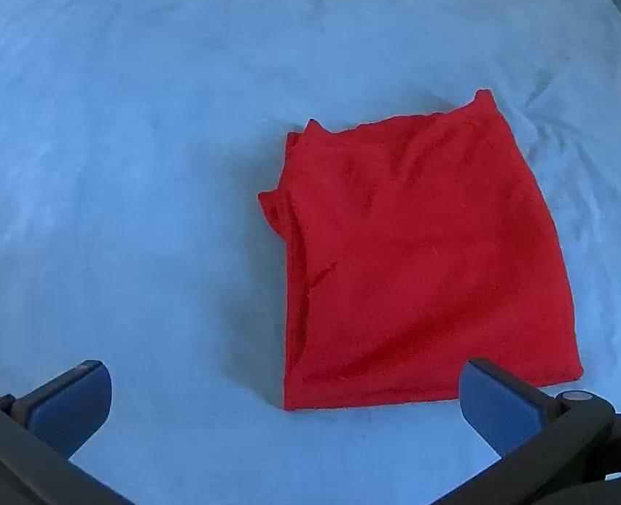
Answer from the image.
Operator: Range to the red garment seen at 418,257?
Robot: The distance between the lens and the red garment seen at 418,257 is 411 millimetres.
Operator: Estimate the true distance between the red garment seen at 418,257 and the blue bedsheet seen at 71,98.
Robot: distance from the red garment seen at 418,257 to the blue bedsheet seen at 71,98 is roughly 424 millimetres
Operator: Is it the blue bedsheet seen at 71,98 or the spot at pixel 489,112 that's farther from the camera?
Robot: Measured from the camera, the farther of the blue bedsheet seen at 71,98 and the spot at pixel 489,112 is the blue bedsheet seen at 71,98.
Operator: Give me the range from the camera to the spot at pixel 90,496.
Robot: From the viewpoint of this photo, the spot at pixel 90,496 is 65 millimetres away.
Operator: What distance is the spot at pixel 146,373 from the camera at?
Robot: Seen from the camera, the spot at pixel 146,373 lies at a depth of 381 millimetres.
Operator: Looking at this photo, what's the depth of the spot at pixel 550,412?
Robot: The camera's distance to the spot at pixel 550,412 comes out to 95 millimetres.
Operator: I'd like to know the distance between the spot at pixel 90,496 and the spot at pixel 509,111.
Robot: The straight-line distance between the spot at pixel 90,496 and the spot at pixel 509,111 is 566 millimetres.
Operator: Figure out whether the spot at pixel 310,223 or the spot at pixel 509,111 is nearer the camera.
Robot: When the spot at pixel 509,111 and the spot at pixel 310,223 are compared by distance to the camera, the closer is the spot at pixel 310,223.
